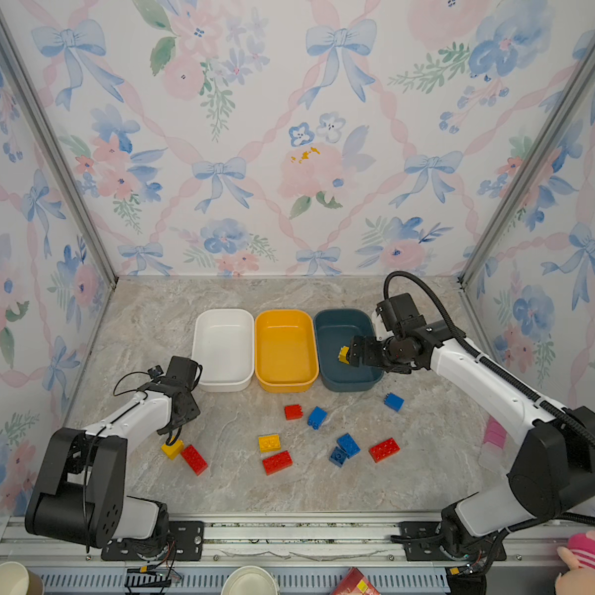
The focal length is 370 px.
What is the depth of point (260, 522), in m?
0.787
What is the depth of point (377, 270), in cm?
125.6
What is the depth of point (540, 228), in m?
0.951
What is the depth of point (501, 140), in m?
0.914
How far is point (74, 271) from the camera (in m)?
1.051
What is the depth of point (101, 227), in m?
1.115
